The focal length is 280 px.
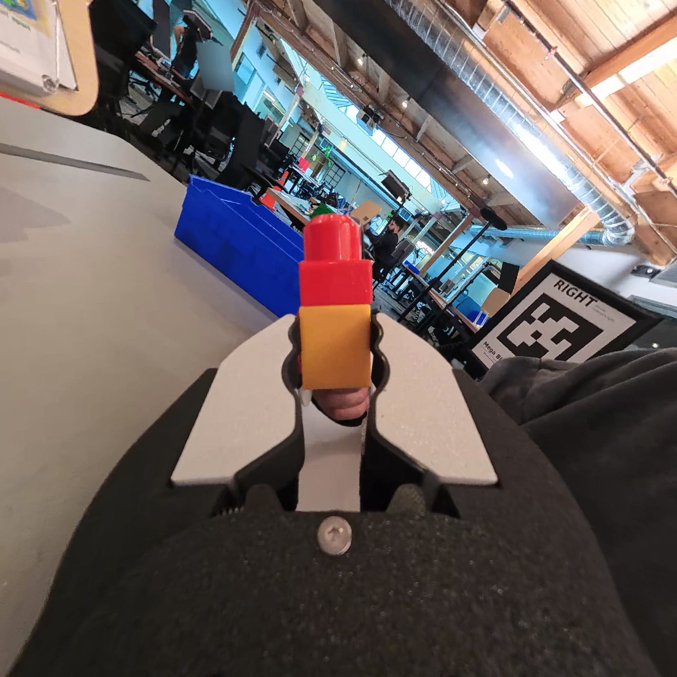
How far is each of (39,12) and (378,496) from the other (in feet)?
1.81

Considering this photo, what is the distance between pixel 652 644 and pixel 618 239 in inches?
189.26

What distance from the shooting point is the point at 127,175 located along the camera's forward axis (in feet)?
1.79

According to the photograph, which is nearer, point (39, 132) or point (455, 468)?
point (455, 468)

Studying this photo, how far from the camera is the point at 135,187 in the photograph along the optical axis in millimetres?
529

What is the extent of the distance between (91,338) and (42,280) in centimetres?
7.6

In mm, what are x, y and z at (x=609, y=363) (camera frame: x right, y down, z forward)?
(350, 32, 366)

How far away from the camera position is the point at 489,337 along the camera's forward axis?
76.3 centimetres

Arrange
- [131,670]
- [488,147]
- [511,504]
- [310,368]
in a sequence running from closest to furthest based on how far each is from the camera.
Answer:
[131,670] < [511,504] < [310,368] < [488,147]

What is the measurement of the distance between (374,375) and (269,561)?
0.07 m

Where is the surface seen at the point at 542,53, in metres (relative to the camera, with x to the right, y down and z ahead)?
(2.130, -2.976, 2.961)

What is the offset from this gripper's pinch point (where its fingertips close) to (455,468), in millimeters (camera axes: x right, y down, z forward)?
(27, 39, -80)

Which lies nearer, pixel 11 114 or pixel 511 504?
pixel 511 504

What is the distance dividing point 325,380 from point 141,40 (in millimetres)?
3337

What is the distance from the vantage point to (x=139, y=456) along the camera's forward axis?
66 millimetres

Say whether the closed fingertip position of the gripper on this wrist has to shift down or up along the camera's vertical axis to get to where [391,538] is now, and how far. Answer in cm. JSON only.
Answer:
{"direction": "down", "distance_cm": 4.4}

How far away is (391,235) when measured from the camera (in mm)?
3975

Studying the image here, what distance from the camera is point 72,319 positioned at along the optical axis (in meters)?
0.24

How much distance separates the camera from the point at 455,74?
3.27 metres

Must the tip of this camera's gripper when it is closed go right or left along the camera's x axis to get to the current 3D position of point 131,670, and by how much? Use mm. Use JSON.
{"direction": "left", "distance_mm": 26}

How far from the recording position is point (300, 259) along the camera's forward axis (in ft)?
2.14

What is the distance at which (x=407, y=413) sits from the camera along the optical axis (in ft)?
0.25

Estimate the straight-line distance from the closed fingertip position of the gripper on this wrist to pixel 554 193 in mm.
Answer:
4945

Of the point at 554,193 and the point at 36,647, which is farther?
the point at 554,193

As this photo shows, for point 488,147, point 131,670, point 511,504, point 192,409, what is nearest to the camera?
point 131,670

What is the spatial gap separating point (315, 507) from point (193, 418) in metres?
0.23

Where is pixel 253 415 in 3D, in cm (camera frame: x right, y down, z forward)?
(-2.3, 2.1, 7.6)
